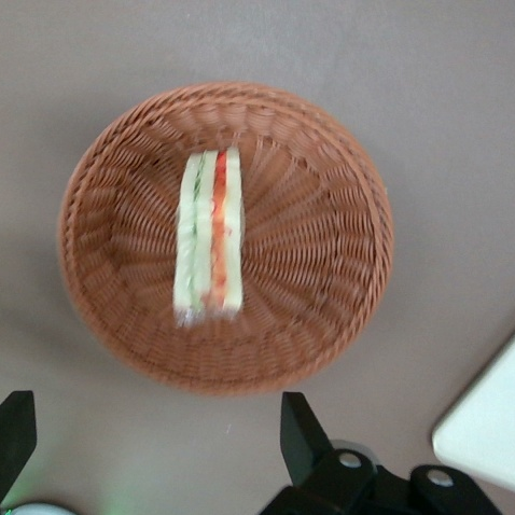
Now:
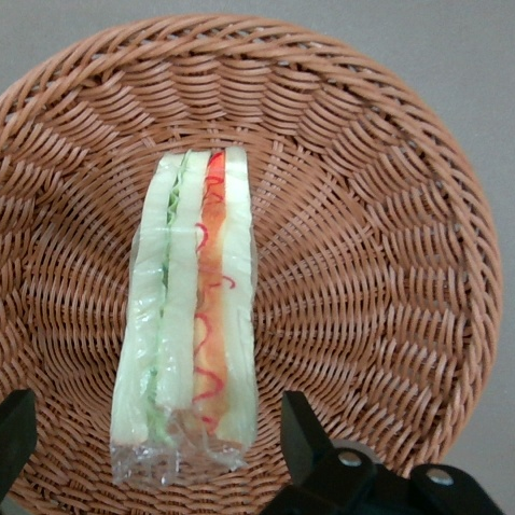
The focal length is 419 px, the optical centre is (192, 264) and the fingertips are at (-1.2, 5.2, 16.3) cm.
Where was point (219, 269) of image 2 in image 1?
[223, 224]
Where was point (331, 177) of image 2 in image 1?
[294, 159]
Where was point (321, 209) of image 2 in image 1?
[289, 179]
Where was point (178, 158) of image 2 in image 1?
[198, 157]
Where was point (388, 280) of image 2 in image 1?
[335, 220]
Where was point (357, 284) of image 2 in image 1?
[315, 224]
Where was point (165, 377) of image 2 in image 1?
[197, 276]
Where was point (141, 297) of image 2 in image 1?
[183, 241]
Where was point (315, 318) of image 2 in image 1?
[290, 246]
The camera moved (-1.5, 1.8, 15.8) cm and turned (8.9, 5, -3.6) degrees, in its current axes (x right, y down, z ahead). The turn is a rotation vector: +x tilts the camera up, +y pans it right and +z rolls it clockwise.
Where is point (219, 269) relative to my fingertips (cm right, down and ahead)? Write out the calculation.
In image 1: (223, 224)
Lens distortion: small
With the camera's turn undone = (223, 224) rotated by (-8.9, -5, 3.6) degrees = (187, 290)
Shift in x = 187 − 219 = -32 px
Pixels from centre = 187 − 192 = -5 px
Depth = (focal length × move right − pixels from centre × move ahead) / shift = (419 × (-1.5) − (-5) × 15.8) / (-32) = (-628.5 − (-79)) / (-32) = -549.5 / (-32) = 17.2 cm
Right of the camera = (x − centre x) × depth / focal length = (219 − 192) × 17.2 / 419 = 1.1 cm
Down from the camera = (y − centre y) × depth / focal length = (269 − 264) × 17.2 / 419 = 0.2 cm
Offset = (right, down, depth) − fingertips = (1.1, 0.2, 17.2) − (-1.2, 5.2, 16.3) = (2.3, -5.0, 0.9) cm
Between the fingers? no
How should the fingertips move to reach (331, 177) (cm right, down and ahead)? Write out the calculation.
In image 1: (294, 159)
Lens distortion: small
With the camera's turn undone = (294, 159) rotated by (-8.9, -5, 3.6) degrees = (258, 232)
Shift in x = 258 − 331 = -73 px
Pixels from centre = 258 − 192 = 66 px
Depth = (focal length × move right − pixels from centre × move ahead) / shift = (419 × (-1.5) − 66 × 15.8) / (-73) = (-628.5 − 1042.8) / (-73) = -1671.3 / (-73) = 22.9 cm
Right of the camera = (x − centre x) × depth / focal length = (331 − 192) × 22.9 / 419 = 7.6 cm
Down from the camera = (y − centre y) × depth / focal length = (177 − 264) × 22.9 / 419 = -4.8 cm
Offset = (right, down, depth) − fingertips = (7.6, -4.8, 22.9) − (-1.2, 5.2, 16.3) = (8.8, -10.0, 6.6) cm
Between the fingers? no
